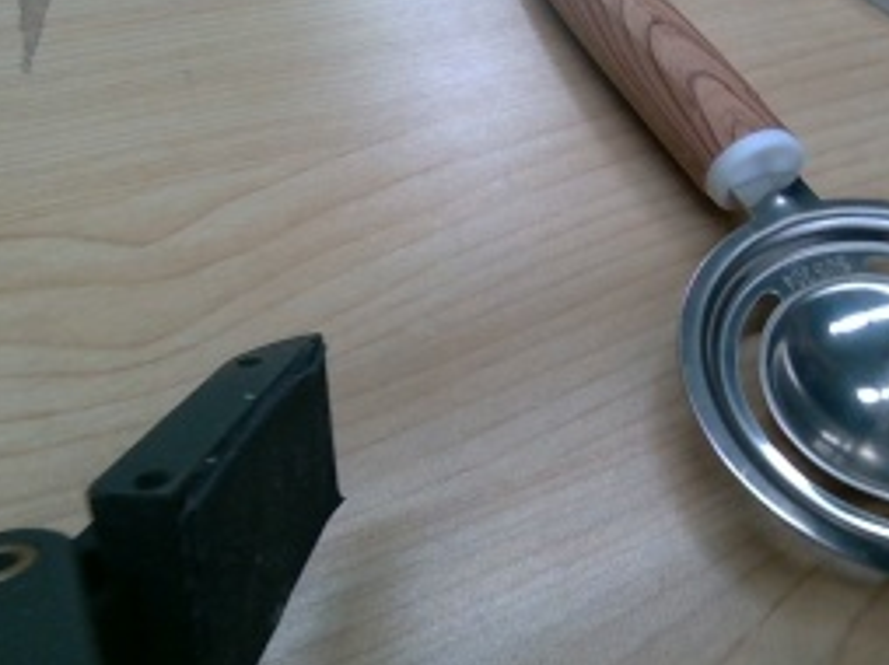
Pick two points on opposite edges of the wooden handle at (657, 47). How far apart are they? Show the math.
Real size ~ 1.9 cm
Opposite edges: (617, 84), (687, 21)
Apparent size = sqrt((687 - 617)**2 + (84 - 21)**2) = 94 px
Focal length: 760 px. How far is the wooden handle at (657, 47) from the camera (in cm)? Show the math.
Distance = focal length * real size / apparent size = 760 * 1.9 / 94 = 15.4 cm
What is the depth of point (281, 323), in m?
0.137
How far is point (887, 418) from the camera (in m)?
0.113
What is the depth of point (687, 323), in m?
0.124
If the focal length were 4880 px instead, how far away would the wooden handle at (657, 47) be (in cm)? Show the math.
Distance = focal length * real size / apparent size = 4880 * 1.9 / 94 = 98.6 cm
